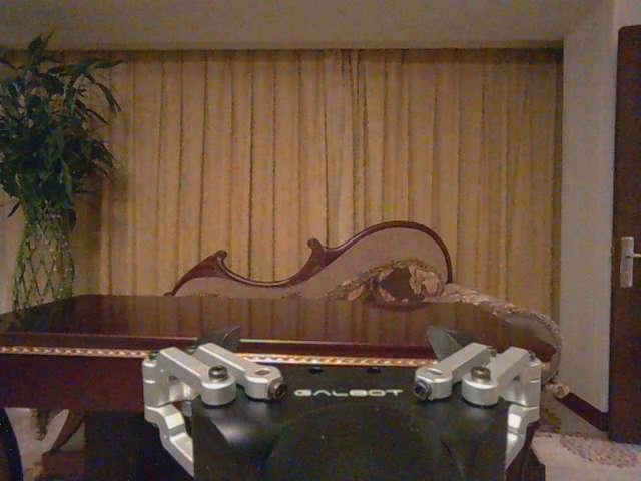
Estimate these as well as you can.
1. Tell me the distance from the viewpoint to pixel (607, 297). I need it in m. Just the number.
2.01
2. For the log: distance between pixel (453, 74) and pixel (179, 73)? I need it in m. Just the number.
2.01
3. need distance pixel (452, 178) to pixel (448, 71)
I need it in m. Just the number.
0.78
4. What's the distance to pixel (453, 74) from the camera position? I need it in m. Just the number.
2.84
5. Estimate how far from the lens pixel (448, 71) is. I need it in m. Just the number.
2.84
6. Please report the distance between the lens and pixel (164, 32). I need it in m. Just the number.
2.54
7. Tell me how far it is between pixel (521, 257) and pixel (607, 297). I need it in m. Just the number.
0.86
